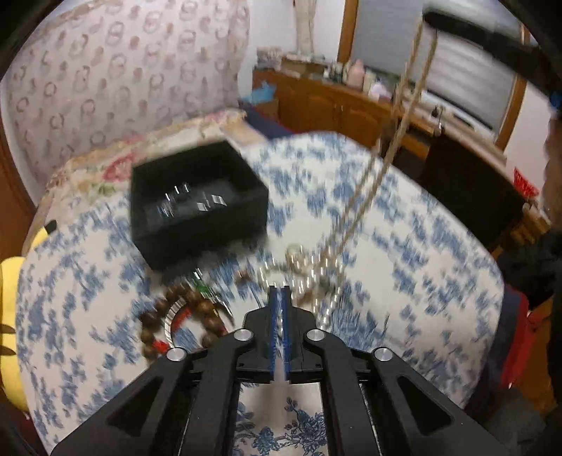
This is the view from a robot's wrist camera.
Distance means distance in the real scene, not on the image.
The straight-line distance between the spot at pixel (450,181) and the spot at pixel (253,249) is 28.9 inches.
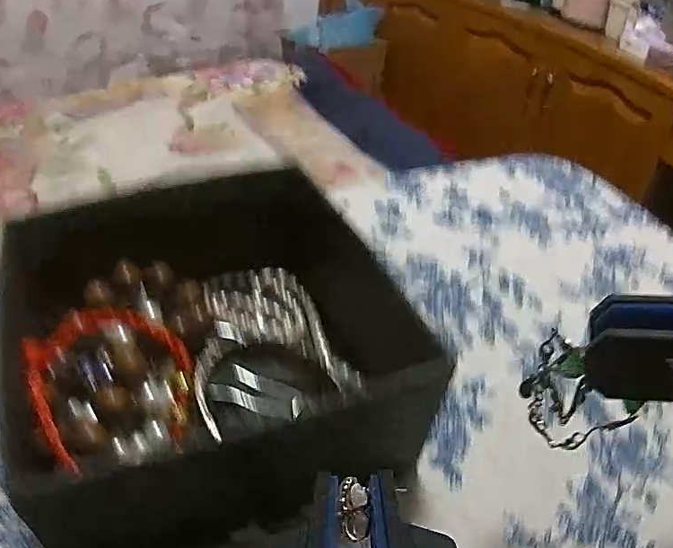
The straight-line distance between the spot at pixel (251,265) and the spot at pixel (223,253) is 0.6 inches.
